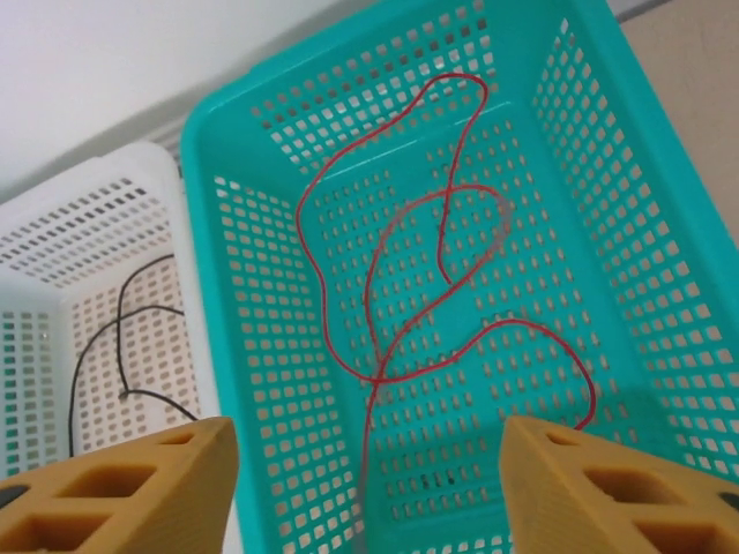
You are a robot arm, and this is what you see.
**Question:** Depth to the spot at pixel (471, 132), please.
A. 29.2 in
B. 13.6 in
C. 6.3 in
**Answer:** B

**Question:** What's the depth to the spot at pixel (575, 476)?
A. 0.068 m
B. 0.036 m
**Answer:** A

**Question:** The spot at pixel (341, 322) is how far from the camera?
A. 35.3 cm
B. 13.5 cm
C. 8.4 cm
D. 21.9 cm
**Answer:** A

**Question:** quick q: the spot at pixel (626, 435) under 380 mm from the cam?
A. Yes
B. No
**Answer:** A

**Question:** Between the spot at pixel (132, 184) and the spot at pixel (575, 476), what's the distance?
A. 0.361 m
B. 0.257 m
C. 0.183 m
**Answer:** A

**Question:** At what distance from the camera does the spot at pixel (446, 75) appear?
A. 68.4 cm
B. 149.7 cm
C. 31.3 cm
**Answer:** C

